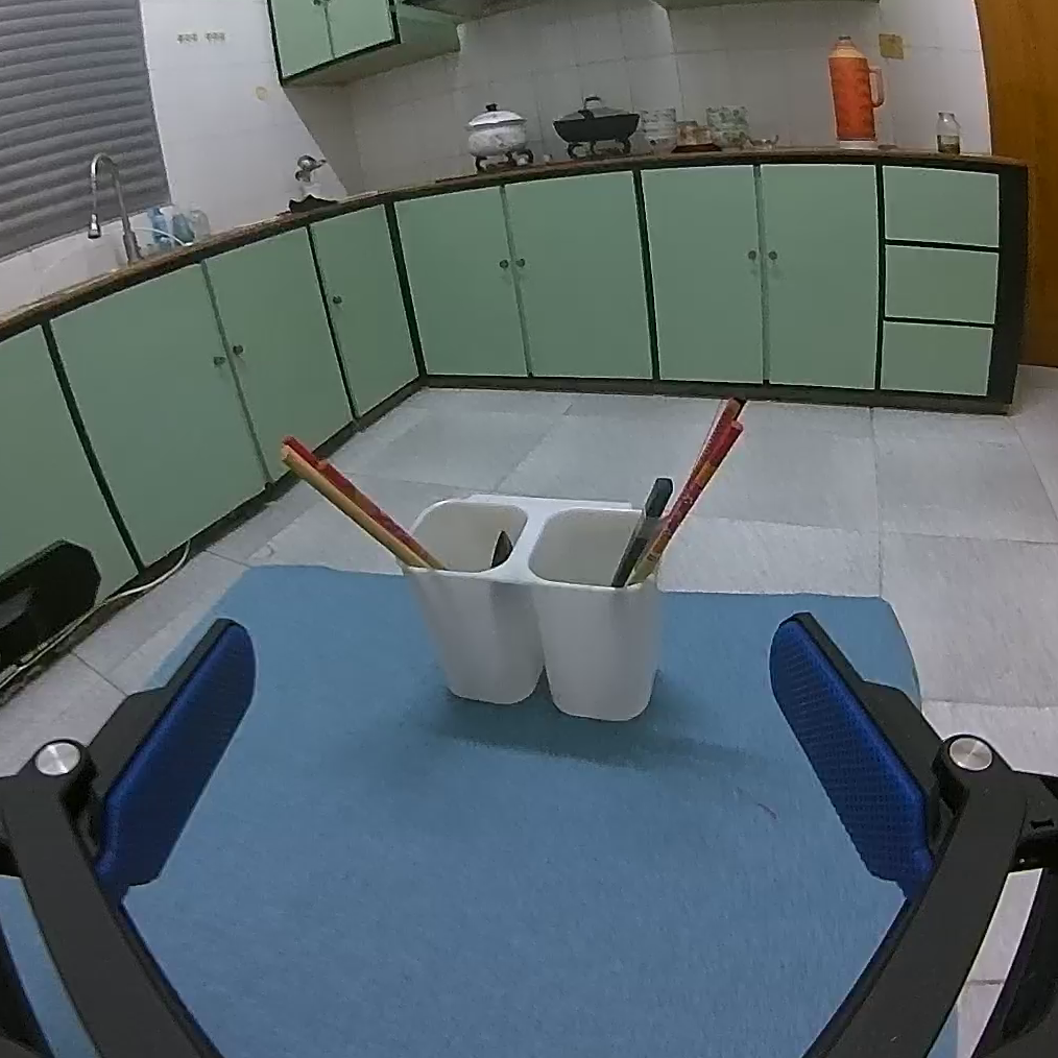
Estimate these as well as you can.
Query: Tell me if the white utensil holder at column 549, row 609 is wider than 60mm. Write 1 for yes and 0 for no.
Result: 1
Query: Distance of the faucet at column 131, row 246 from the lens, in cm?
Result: 172.3cm
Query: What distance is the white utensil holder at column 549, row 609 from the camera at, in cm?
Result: 34.1cm
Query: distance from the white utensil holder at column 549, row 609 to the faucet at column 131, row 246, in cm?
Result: 198.0cm
